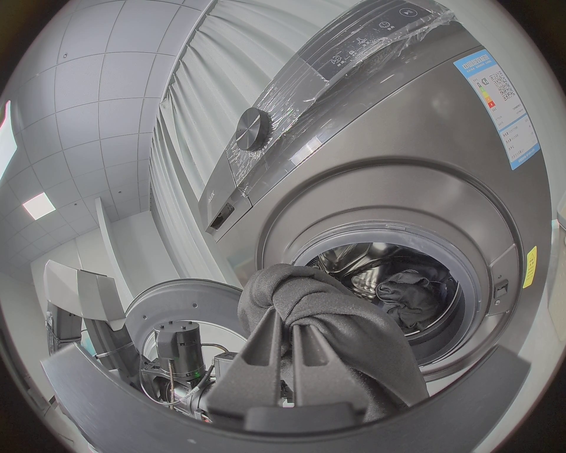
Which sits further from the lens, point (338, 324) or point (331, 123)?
Point (331, 123)
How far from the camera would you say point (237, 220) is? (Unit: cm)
29 cm
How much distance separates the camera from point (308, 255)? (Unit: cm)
22 cm
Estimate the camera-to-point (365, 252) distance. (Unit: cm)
45 cm
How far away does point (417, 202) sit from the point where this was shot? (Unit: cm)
12 cm
